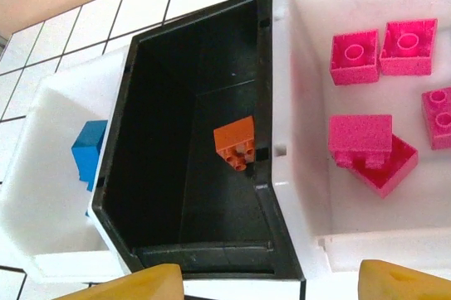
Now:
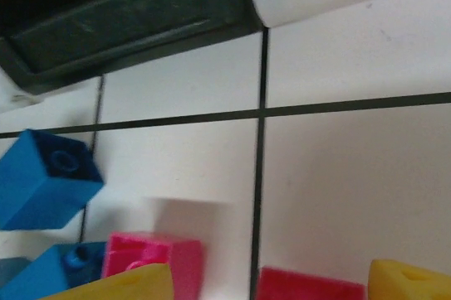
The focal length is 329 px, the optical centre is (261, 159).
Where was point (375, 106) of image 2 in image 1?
out of view
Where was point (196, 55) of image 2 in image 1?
hidden
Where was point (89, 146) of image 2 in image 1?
out of view
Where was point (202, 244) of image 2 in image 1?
out of view
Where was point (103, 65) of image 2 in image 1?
[198, 278]
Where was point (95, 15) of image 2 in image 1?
[201, 254]
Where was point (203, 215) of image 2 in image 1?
out of view
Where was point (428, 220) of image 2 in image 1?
out of view
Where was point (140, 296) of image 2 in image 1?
on the gripper
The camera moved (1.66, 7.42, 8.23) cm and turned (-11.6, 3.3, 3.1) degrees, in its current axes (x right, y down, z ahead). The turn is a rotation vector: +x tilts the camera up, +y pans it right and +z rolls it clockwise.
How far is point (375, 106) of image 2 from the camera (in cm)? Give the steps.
In image 1: out of view, so can't triangulate
Estimated depth ≈ 12.1 cm
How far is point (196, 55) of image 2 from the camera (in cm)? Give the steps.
In image 1: hidden, so can't triangulate
Estimated depth ≈ 15.9 cm
